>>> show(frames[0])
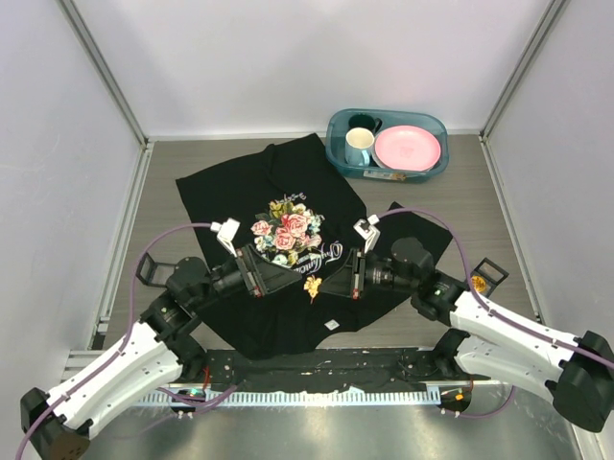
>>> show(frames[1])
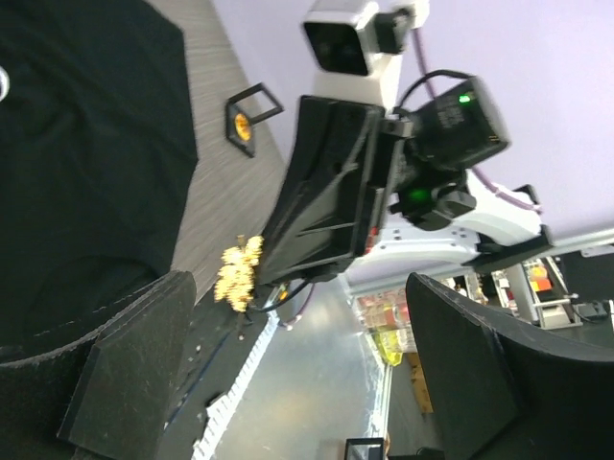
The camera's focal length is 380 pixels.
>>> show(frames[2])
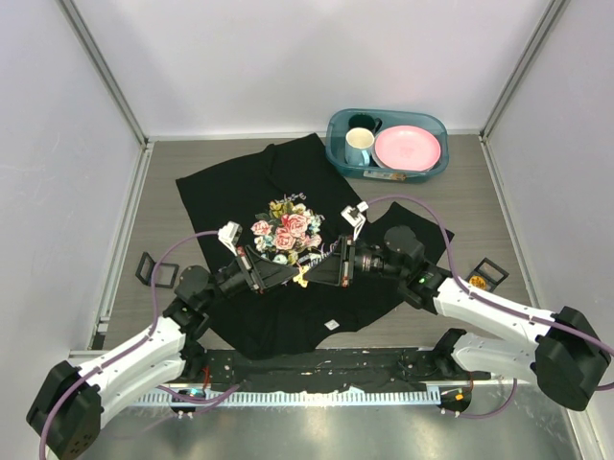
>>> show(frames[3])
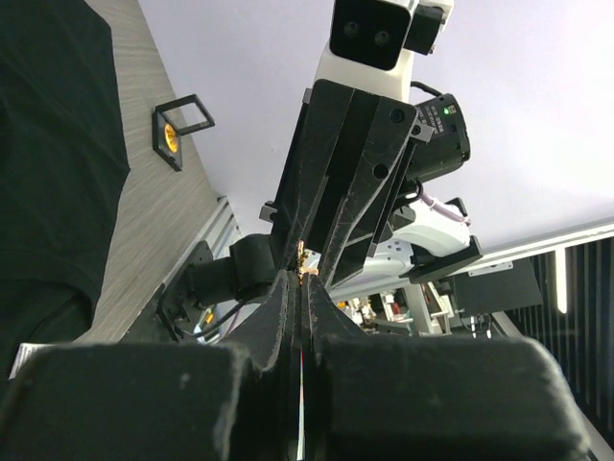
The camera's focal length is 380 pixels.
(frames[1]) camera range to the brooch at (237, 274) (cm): 20
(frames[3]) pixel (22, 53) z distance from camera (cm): 33
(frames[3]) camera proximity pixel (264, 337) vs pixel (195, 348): pixel (195, 348)
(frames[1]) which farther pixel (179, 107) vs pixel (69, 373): pixel (179, 107)
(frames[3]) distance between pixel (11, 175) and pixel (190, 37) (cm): 49
